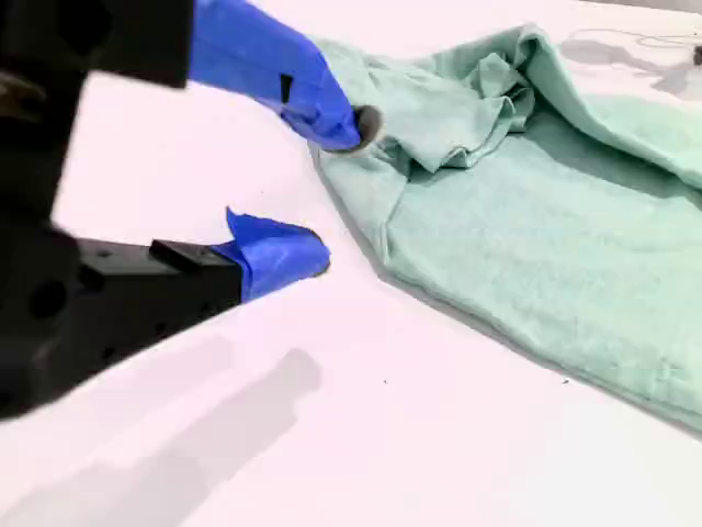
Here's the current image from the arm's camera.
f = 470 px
Question: Point <101, 394> — depth?
(A) 14.8 centimeters
(B) 23.2 centimeters
Answer: (A) 14.8 centimeters

Question: Depth estimate for point <72, 499>, please.
(A) 26.8 centimeters
(B) 12.2 centimeters
Answer: (B) 12.2 centimeters

Question: I want to know how far point <143, 206> is from the camera.
(A) 16.2 centimeters
(B) 23.1 centimeters
Answer: (B) 23.1 centimeters

